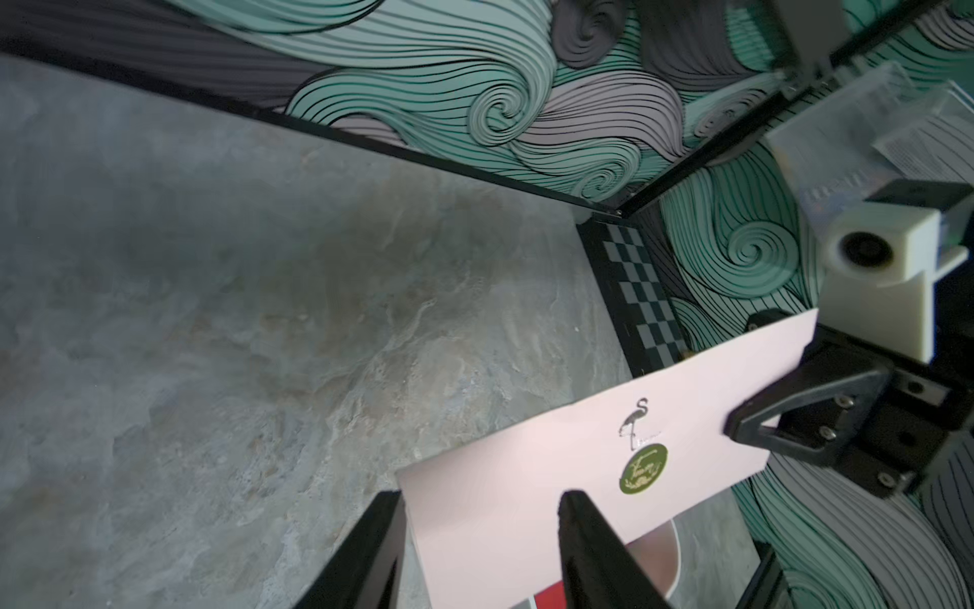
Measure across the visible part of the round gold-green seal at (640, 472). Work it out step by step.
Real span ~ 3.1 cm
Opposite edges: (622, 492), (664, 446)
Span in the image = sqrt((664 - 622)**2 + (492 - 446)**2) = 62 px
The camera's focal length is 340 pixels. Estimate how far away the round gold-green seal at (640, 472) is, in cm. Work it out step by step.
Depth = focal length * real span / span in the image = 340 * 3.1 / 62 = 17.0 cm
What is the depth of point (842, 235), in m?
0.188
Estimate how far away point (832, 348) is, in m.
0.203
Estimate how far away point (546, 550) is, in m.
0.162
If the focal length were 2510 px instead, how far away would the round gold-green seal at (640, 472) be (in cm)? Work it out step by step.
Depth = focal length * real span / span in the image = 2510 * 3.1 / 62 = 125.5 cm
